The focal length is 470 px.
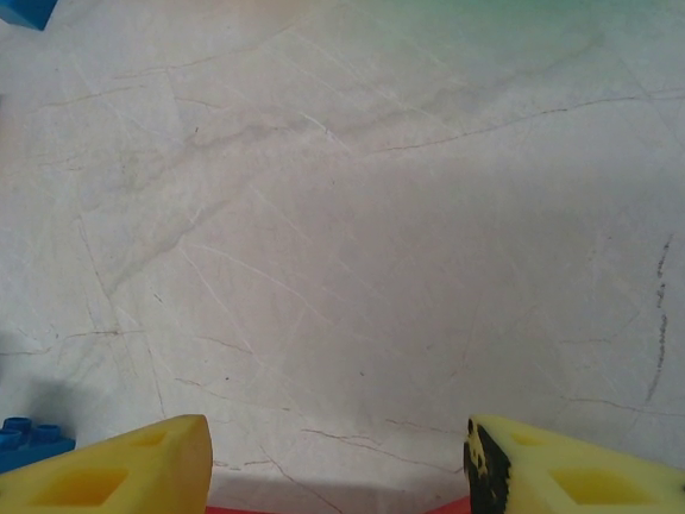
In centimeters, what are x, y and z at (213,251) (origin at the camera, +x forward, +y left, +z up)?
(17.7, 4.9, 0.2)

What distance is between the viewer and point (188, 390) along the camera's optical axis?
6.59 inches

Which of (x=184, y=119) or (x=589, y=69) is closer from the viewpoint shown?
(x=589, y=69)

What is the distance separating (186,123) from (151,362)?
0.324ft

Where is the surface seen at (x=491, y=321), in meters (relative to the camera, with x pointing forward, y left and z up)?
(0.141, -0.045, -0.019)

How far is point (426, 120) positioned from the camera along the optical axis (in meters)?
0.162

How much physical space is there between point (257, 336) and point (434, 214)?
7.4cm

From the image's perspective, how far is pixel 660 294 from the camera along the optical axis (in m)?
0.129

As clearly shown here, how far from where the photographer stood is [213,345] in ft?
0.552

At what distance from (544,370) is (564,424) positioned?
15 millimetres

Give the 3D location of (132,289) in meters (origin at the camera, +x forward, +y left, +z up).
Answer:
(0.185, 0.085, -0.013)

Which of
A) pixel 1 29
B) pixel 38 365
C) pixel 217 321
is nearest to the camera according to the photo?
pixel 217 321

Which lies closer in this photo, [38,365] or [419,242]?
[419,242]

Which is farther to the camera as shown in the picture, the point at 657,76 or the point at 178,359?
the point at 178,359

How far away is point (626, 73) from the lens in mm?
145

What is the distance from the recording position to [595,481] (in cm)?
7.1

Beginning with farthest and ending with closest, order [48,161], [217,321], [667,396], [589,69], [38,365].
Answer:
1. [48,161]
2. [38,365]
3. [217,321]
4. [589,69]
5. [667,396]

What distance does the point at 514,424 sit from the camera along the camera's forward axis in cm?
8.4

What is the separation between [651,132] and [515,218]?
4.5cm

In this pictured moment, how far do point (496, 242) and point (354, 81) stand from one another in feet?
0.261

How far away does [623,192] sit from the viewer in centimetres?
13.8

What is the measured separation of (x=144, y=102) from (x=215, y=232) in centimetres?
7.6

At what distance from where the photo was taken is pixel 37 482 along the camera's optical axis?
0.064m
